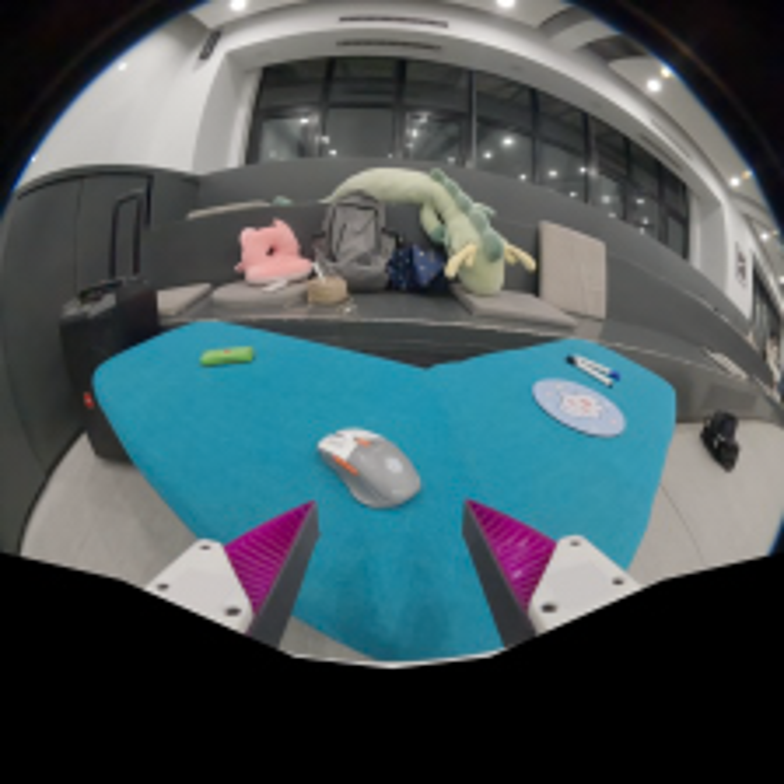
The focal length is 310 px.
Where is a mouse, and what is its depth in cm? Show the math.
Location: (372, 467)
Opposite edges: (348, 488), (390, 446)
Size in the image = √((390 − 348)² + (488 − 446)²) = 59 px
Actual size ≈ 6.1 cm
Distance from the camera = focal length × actual size ÷ size in the image = 310 × 6.1 ÷ 59 = 32.1 cm
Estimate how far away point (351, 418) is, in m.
0.418
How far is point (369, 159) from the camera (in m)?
1.498
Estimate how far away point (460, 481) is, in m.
0.322
